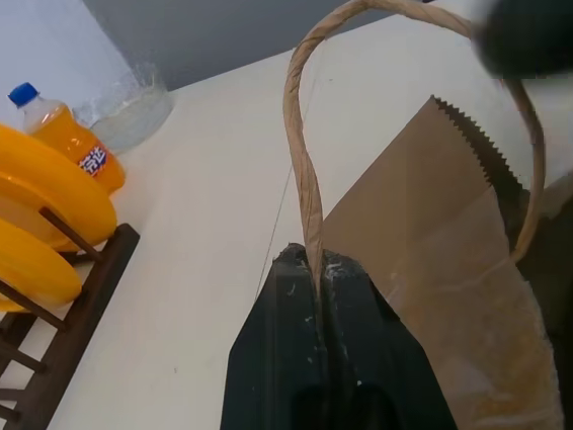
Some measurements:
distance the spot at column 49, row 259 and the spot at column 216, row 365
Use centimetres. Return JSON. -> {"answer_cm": 14.8}
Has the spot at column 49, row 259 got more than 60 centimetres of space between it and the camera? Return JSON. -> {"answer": false}
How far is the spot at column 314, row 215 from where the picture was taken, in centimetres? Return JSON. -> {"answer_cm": 9.4}
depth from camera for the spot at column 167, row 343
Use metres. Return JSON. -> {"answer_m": 0.303}
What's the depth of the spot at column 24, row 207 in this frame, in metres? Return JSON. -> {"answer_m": 0.332}
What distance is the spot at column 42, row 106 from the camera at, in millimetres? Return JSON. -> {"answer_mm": 439}
